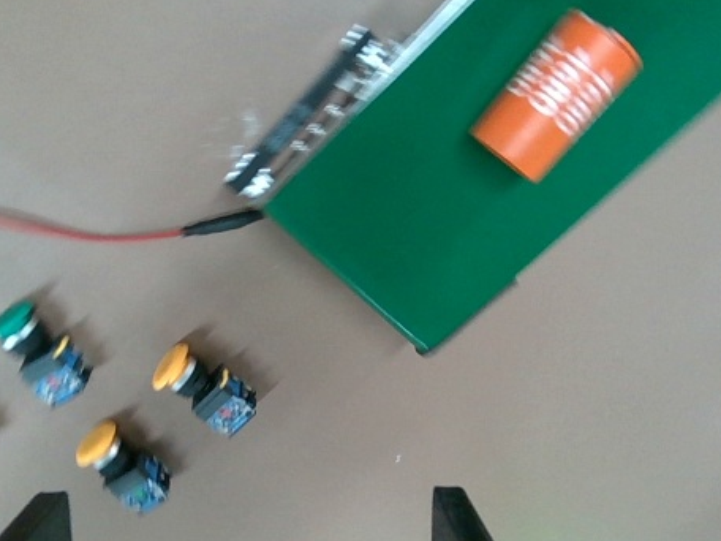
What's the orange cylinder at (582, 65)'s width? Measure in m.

About 0.050 m.

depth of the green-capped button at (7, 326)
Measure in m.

About 0.441 m.

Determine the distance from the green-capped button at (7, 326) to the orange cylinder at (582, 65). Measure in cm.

About 40.7 cm.

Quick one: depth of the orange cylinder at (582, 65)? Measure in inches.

About 12.7 in.

